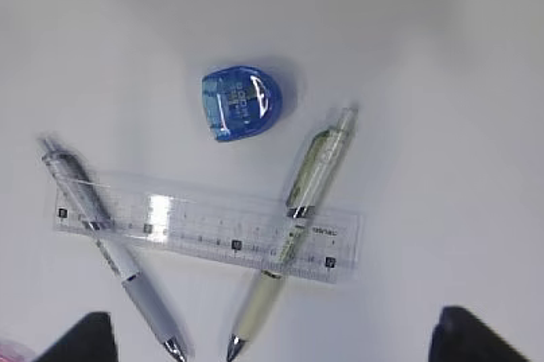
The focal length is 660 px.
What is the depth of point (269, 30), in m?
0.351
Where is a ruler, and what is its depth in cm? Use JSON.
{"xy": [168, 215], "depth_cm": 36.6}
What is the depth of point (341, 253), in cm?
34.9
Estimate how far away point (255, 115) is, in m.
0.337
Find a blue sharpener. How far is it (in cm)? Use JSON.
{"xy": [243, 101], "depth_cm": 33.8}
